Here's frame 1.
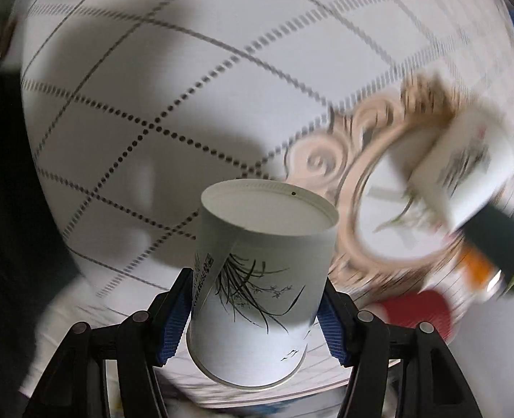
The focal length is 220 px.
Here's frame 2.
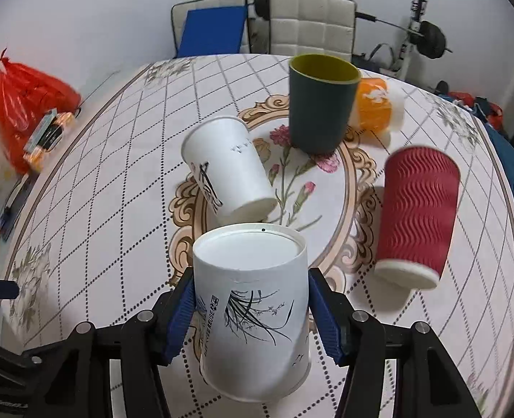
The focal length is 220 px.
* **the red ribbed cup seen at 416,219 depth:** 14 cm
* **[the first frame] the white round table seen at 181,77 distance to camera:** 10 cm
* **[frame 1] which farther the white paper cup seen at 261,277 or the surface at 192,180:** The surface at 192,180
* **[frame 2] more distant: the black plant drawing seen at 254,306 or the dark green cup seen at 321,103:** The dark green cup
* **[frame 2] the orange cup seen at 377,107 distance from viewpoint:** 20 cm
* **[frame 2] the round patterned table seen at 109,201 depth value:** 25 cm
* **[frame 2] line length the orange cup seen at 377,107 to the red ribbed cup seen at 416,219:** 14 cm
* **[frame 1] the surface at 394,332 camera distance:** 7 cm
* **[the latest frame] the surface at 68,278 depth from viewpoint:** 20 cm
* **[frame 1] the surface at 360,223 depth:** 16 cm
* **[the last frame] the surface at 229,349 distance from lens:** 9 cm
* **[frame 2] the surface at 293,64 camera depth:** 17 cm
